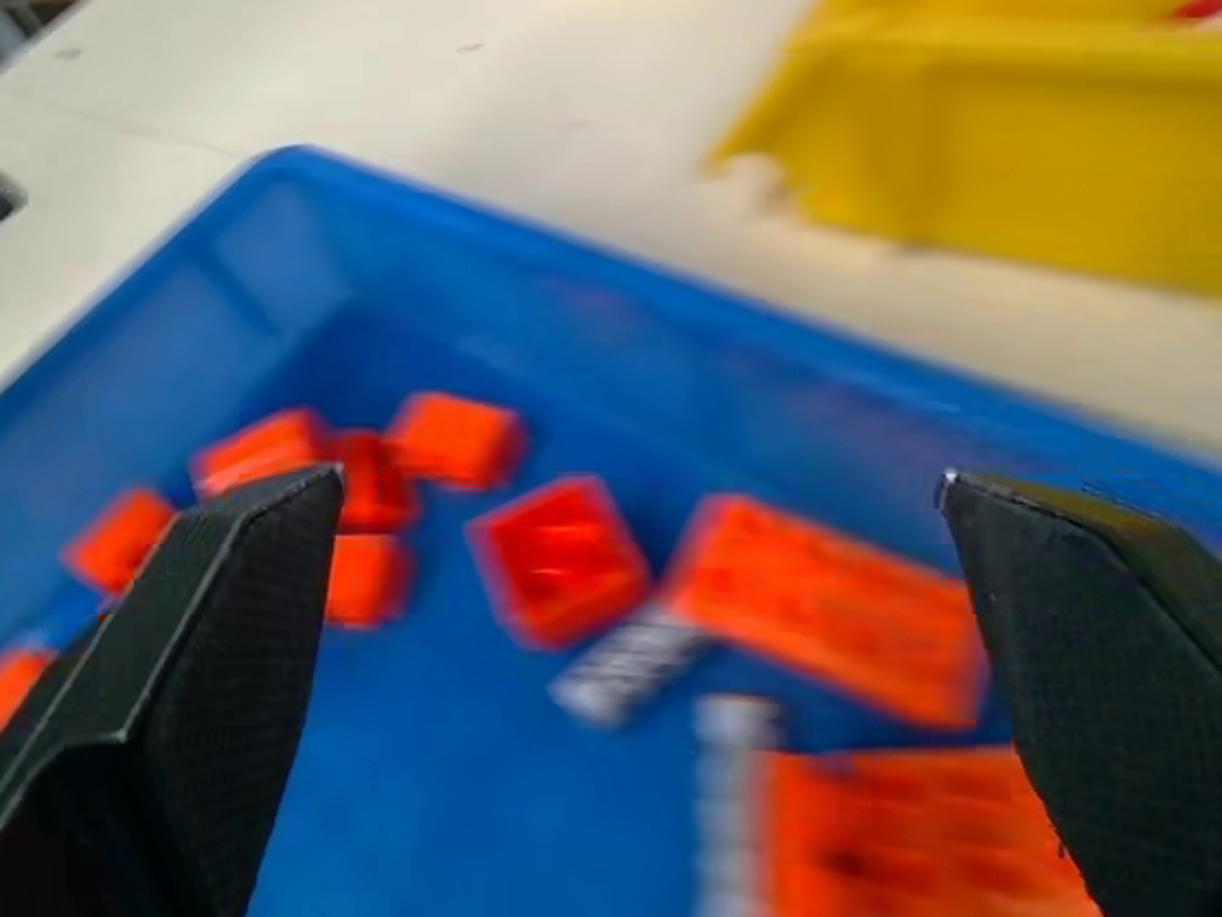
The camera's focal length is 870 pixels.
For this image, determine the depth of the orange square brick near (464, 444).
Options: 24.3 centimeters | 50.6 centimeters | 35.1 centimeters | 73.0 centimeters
24.3 centimeters
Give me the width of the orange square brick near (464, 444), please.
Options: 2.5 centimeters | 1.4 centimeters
2.5 centimeters
